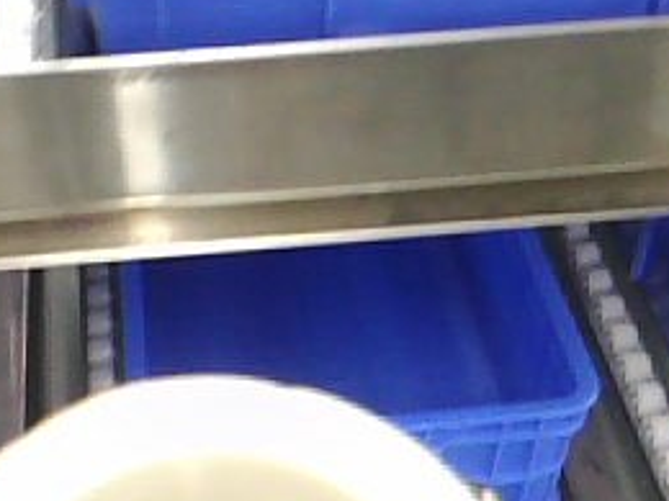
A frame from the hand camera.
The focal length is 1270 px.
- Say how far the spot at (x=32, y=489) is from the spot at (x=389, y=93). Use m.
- 0.425 m
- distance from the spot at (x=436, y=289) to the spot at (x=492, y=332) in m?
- 0.074 m
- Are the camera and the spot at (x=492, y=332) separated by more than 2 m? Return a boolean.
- False
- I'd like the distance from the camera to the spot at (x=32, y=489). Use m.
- 0.095 m
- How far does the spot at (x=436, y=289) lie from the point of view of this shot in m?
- 1.121 m
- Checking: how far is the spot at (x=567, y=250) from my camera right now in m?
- 1.223 m
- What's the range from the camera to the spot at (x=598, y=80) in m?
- 0.526 m
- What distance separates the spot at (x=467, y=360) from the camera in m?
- 1.075 m
